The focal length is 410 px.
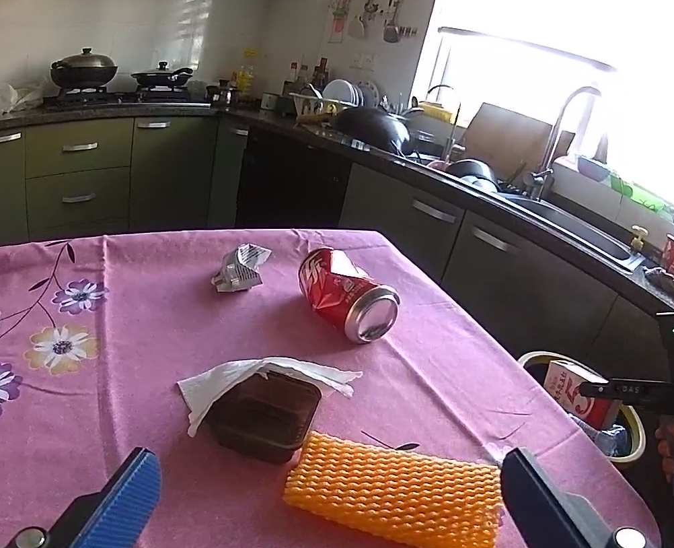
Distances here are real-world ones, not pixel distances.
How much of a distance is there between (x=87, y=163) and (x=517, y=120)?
1.65 meters

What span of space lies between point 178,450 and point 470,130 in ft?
4.99

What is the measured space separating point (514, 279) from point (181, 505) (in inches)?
33.35

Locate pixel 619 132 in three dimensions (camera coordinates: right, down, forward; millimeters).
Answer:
(975, -535, 1143)

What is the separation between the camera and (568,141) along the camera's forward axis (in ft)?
3.99

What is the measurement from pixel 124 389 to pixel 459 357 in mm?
331

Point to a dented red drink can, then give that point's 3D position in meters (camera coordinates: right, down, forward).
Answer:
[350, 296], at (0.013, 0.021, 0.384)

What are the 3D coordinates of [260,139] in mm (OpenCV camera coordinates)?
(-288, -526, 1524)

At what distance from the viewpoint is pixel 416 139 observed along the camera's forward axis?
1.51 m

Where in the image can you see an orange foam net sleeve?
(395,497)

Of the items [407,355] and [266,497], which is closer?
[266,497]

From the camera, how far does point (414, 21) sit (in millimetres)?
1584

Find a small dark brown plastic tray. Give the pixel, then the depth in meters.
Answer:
(265,417), 0.269 meters

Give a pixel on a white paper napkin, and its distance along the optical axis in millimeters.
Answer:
(227, 382), 242 millimeters

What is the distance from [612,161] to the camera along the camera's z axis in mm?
1176

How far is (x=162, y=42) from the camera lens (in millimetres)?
1804

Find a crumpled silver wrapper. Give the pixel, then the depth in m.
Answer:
(237,266), 0.428 m

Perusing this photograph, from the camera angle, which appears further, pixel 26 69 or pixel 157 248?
pixel 26 69

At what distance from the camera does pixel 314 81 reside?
191.0cm

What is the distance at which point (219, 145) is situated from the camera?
69.42 inches

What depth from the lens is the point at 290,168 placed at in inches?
55.79

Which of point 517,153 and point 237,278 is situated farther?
point 517,153
